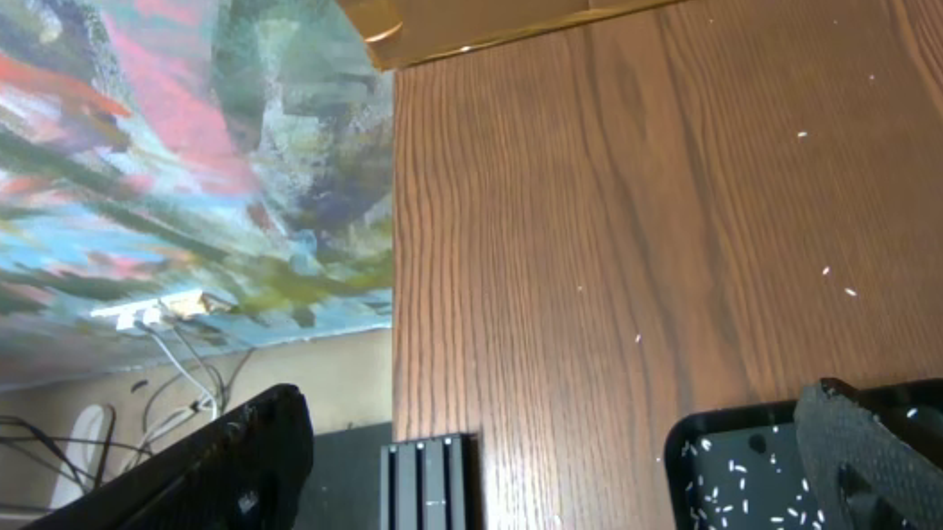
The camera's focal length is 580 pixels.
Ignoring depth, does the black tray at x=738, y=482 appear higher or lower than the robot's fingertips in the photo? Lower
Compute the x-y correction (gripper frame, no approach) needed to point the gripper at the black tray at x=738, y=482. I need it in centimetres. Right: 12.0 cm and down: 24.5 cm
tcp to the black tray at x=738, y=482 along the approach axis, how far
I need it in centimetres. 18.2 cm
